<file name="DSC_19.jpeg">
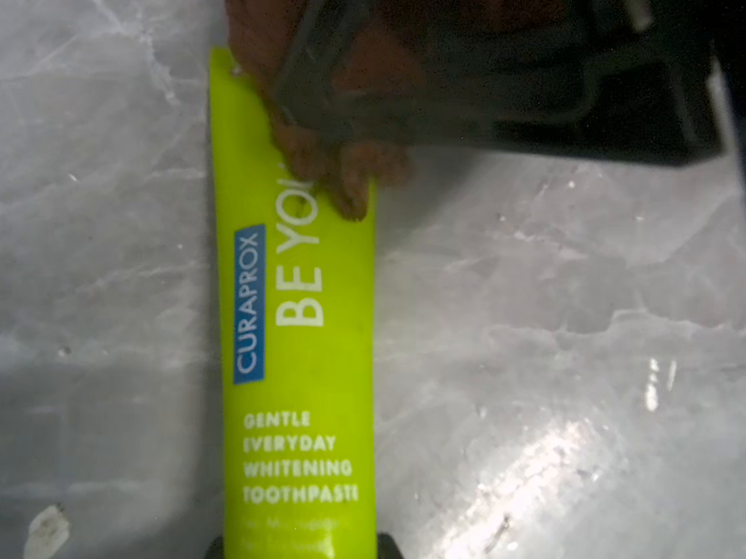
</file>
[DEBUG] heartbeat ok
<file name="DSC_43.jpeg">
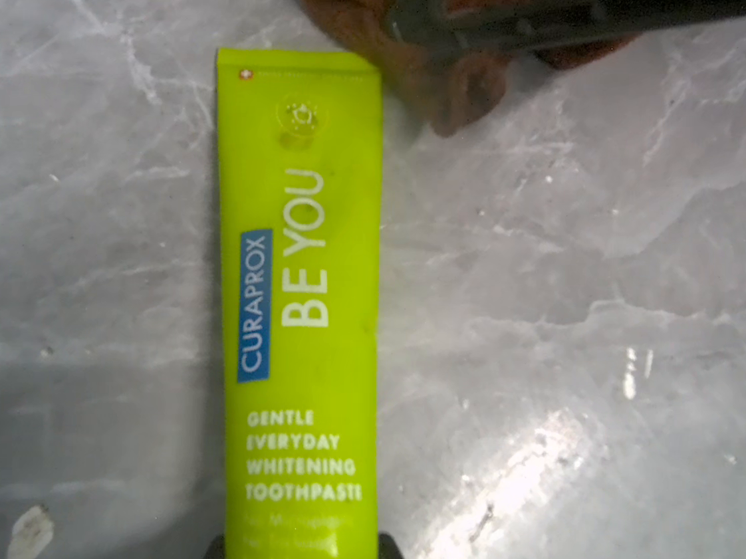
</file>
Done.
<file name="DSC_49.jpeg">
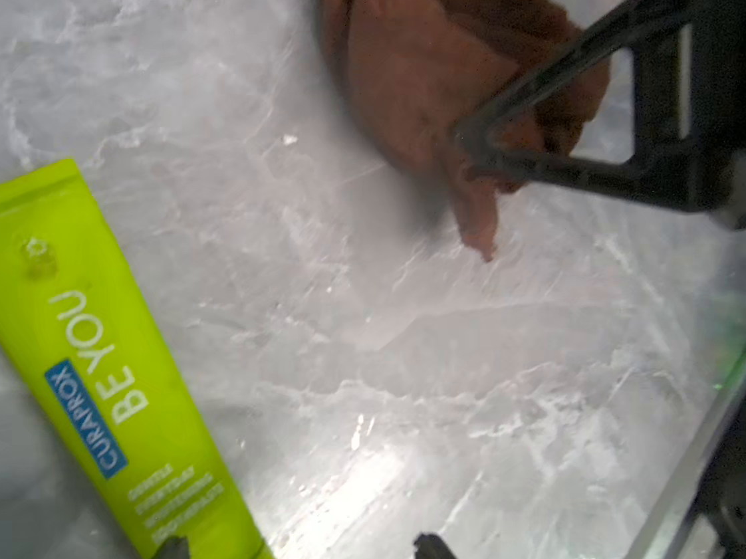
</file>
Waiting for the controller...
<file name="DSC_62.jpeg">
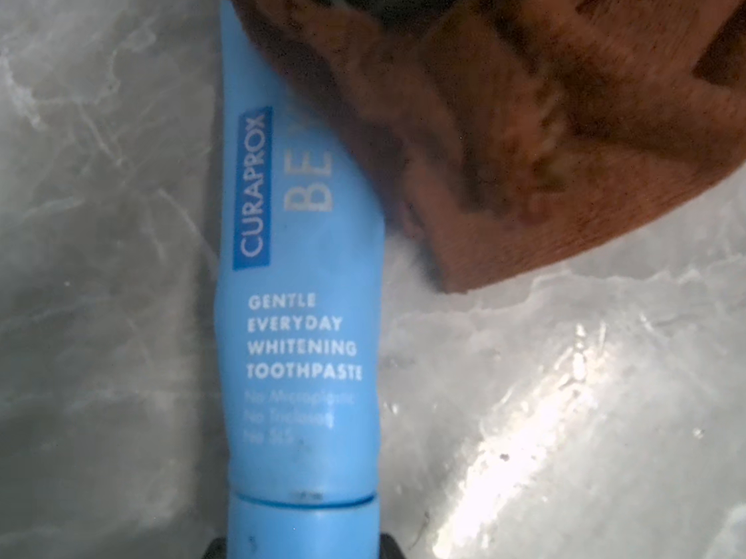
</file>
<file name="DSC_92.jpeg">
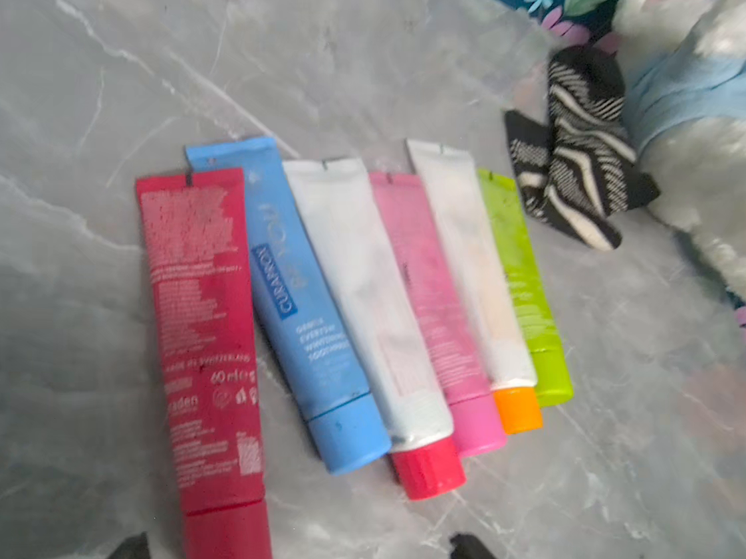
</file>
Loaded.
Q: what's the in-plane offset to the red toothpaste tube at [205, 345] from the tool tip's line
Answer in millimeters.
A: left 38, up 3
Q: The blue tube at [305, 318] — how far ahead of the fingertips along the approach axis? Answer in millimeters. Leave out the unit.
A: 98
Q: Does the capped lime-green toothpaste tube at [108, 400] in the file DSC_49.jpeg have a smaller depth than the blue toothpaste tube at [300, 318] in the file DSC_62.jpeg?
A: No
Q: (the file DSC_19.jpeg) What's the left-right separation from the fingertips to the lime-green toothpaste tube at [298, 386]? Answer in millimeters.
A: left 3
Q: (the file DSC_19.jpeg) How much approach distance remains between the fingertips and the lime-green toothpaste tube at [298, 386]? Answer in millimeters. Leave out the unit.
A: 9
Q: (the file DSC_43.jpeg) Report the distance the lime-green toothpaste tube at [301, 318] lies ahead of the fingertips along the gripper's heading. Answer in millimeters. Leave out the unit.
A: 18
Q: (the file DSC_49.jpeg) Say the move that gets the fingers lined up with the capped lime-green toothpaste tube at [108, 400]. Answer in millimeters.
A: left 55, up 12
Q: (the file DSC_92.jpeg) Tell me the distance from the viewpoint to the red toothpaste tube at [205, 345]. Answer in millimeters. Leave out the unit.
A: 160
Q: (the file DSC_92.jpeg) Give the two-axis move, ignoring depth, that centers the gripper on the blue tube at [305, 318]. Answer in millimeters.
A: left 3, up 1
